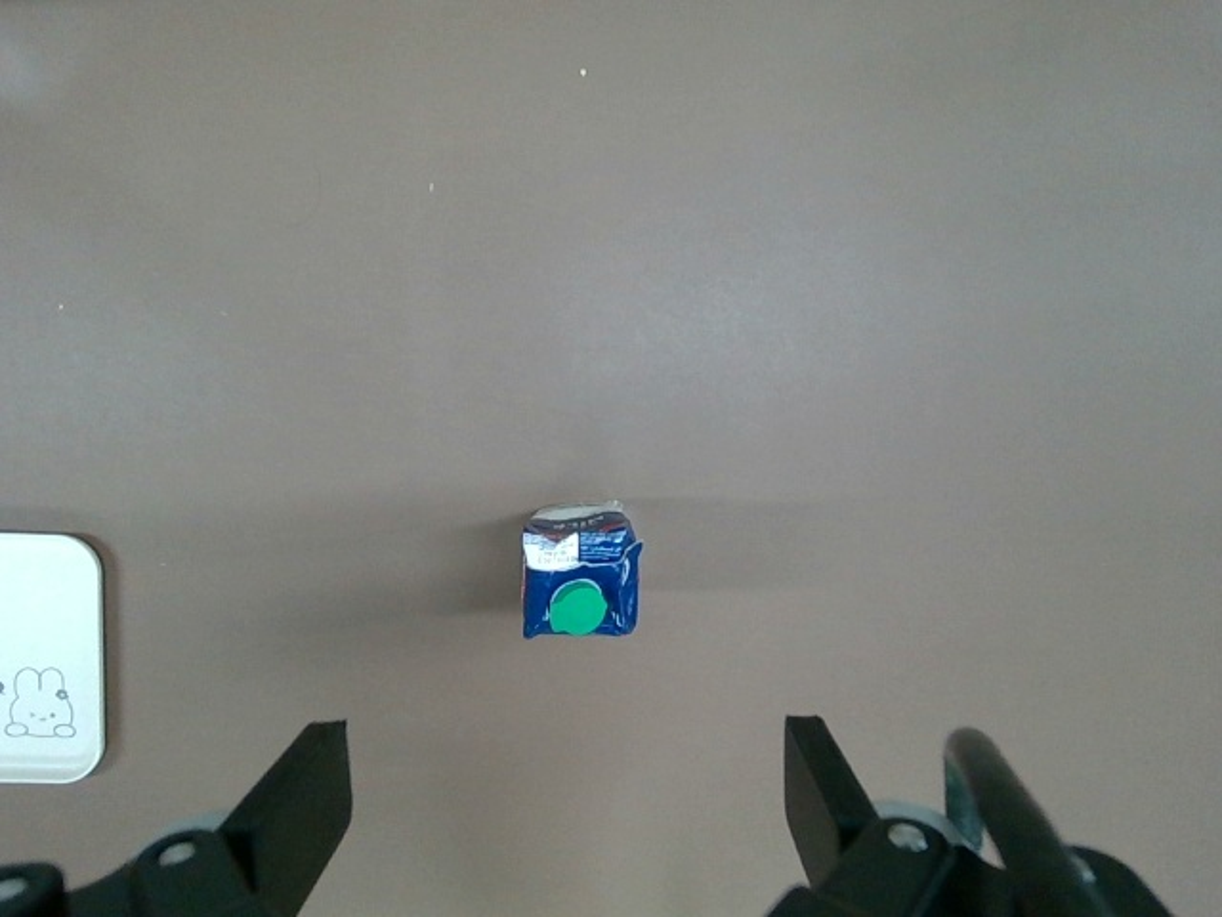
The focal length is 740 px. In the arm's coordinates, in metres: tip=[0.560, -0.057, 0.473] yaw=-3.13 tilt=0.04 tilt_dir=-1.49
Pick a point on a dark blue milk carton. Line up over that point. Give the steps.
Dark blue milk carton: at (579, 545)
Where the gripper would land: (599, 488)
Error right in the image ≈ -0.009 m
Error up in the image ≈ -0.012 m
Image right, in the arm's axes = (cos(yaw), sin(yaw)) = (cos(-3.13), sin(-3.13)) = (-1.000, -0.012)
Image up, in the arm's axes = (-sin(yaw), cos(yaw)) = (0.012, -1.000)
Move = error right * image right + error up * image up = -0.009 * (-1.000, -0.012) + (-0.012) * (0.012, -1.000) = (0.009, 0.012) m
New position = tip + move = (0.560, -0.057) + (0.009, 0.012) = (0.569, -0.045) m
Distance to move = sqrt(0.009^2 + 0.012^2) = 0.015 m
Lined up before moving (within 0.02 m)? 0.015 < 0.02, so yes
